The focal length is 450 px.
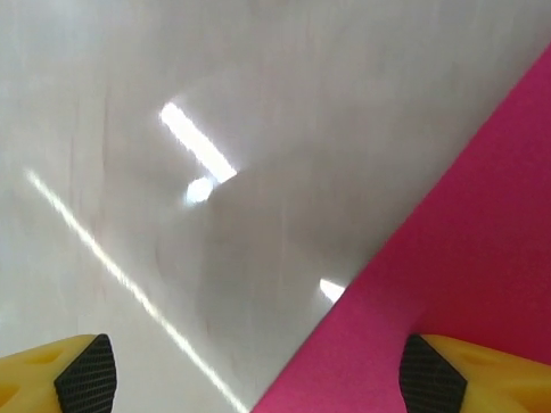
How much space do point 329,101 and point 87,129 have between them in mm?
59

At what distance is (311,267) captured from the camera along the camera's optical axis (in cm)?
9.7

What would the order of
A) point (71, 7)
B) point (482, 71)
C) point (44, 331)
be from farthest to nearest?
point (44, 331) > point (71, 7) > point (482, 71)

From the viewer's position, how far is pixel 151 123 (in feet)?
0.322

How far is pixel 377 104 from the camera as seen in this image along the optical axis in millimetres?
82

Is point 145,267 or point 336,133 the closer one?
point 336,133

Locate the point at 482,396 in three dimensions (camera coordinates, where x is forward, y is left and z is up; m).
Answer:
(0.067, -0.030, -0.028)

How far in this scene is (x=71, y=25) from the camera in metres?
0.097

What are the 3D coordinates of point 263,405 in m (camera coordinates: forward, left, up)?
(0.112, 0.003, -0.049)

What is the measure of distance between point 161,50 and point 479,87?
0.204 ft

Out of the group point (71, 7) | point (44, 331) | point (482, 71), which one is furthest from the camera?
point (44, 331)

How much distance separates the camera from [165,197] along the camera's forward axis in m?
0.103

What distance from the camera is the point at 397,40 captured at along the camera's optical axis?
0.256 feet

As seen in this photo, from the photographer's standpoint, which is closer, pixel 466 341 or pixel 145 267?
pixel 466 341

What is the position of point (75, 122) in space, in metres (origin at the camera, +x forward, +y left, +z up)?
(0.105, 0.048, 0.020)

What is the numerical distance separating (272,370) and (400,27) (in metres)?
0.080

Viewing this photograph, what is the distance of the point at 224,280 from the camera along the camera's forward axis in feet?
0.344

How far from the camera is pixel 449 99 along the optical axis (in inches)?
3.09

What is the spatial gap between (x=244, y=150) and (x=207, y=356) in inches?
2.15

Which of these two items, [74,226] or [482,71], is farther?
[74,226]

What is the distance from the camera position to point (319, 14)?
8.1 centimetres

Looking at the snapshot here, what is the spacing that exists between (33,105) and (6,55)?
0.045 feet

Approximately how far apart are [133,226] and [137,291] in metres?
0.018
